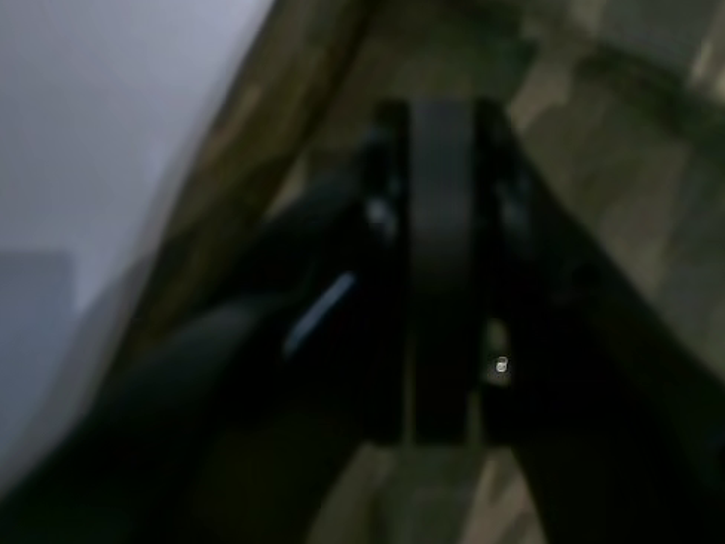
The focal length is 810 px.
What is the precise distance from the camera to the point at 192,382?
2.84 inches

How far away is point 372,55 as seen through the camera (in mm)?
142

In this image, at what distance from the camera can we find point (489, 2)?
0.124m

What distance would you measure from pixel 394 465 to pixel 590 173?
63mm

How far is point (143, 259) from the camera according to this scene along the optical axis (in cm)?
15.2

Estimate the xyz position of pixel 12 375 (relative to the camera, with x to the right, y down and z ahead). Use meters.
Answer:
(-0.064, 0.018, 0.157)

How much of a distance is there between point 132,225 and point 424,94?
0.192 ft

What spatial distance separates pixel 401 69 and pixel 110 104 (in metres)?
0.054

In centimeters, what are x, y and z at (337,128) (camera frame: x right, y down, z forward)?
(-0.4, -2.6, 14.4)

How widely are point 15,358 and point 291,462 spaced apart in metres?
0.092

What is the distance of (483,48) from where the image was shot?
138mm

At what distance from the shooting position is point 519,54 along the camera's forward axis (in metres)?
0.135

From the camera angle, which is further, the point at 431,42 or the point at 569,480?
the point at 431,42

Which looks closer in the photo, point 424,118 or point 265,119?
point 424,118

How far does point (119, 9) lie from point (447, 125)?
0.255 feet

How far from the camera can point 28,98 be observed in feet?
0.499

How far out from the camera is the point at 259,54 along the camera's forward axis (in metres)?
0.147

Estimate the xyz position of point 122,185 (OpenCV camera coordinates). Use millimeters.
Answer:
(-44, -16, 152)

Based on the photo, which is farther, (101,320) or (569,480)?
(101,320)

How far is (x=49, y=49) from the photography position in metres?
0.151

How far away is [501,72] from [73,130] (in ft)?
0.259
